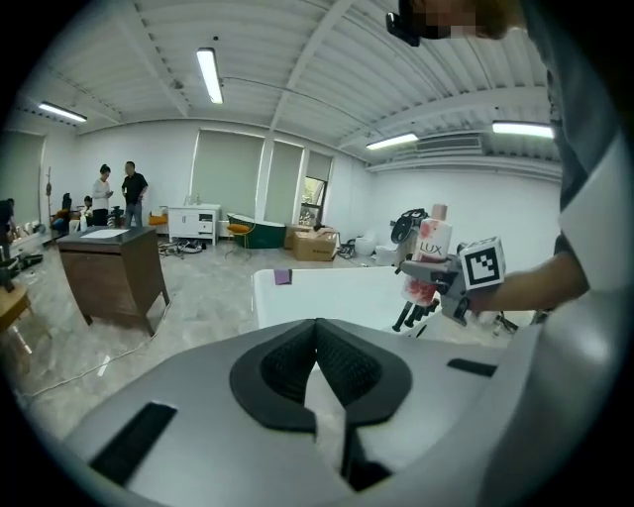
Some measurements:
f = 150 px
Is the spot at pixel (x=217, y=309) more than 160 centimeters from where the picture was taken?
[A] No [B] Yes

[A]

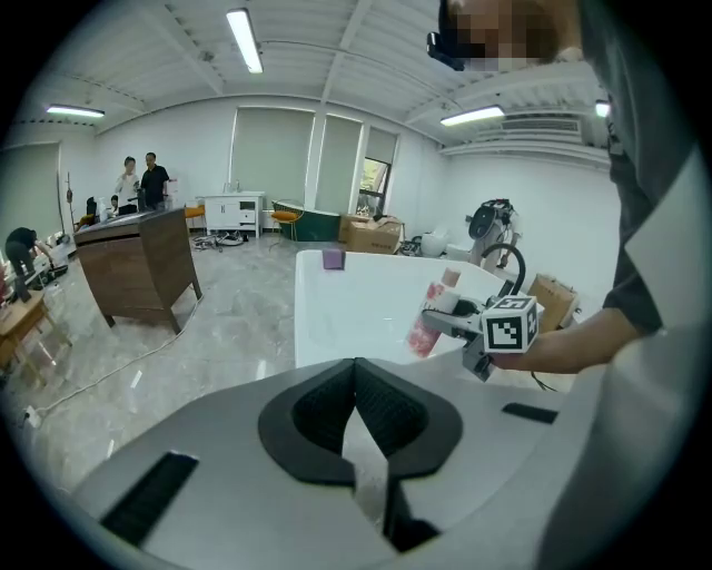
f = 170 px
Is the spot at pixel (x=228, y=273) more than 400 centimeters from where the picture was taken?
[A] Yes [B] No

[B]

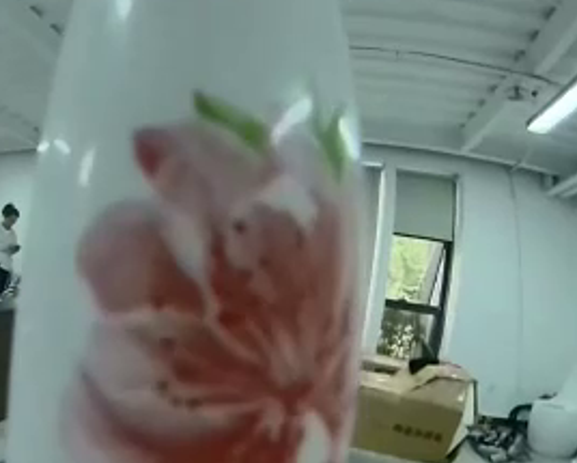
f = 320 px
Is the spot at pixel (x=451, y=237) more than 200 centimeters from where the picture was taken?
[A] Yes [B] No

[A]

